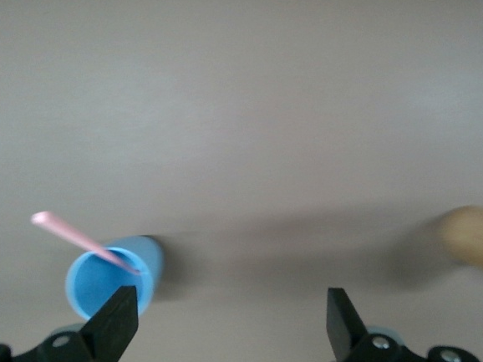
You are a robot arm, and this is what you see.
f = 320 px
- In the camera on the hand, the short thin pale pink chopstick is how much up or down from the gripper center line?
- Seen from the wrist camera, the short thin pale pink chopstick sits off the gripper axis vertically, at 0.6 inches up.
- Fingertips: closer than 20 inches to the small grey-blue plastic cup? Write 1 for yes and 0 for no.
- 1
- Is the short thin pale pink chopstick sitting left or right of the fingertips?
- To center on the short thin pale pink chopstick, the arm must translate left.
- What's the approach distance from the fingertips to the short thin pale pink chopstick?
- The forward offset of the short thin pale pink chopstick from the gripper's fingertips along the gripper's pointing direction is 3.8 inches.
